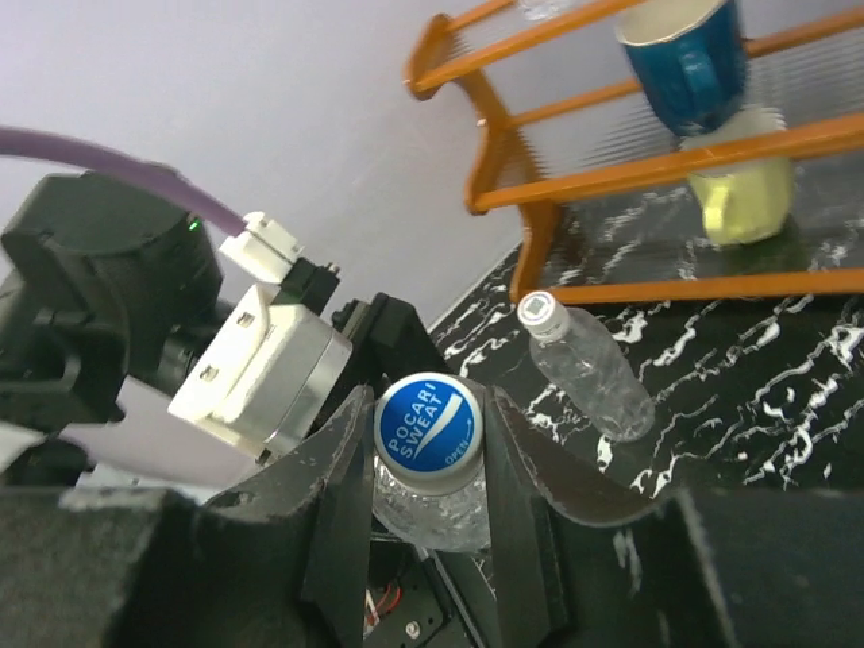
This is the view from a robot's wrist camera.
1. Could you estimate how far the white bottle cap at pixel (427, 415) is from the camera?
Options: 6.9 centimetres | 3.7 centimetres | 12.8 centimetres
12.8 centimetres
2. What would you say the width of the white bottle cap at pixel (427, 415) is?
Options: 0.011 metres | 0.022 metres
0.022 metres
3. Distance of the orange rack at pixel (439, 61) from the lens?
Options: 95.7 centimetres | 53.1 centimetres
53.1 centimetres
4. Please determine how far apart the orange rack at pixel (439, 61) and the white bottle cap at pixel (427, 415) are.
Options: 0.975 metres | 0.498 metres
0.498 metres
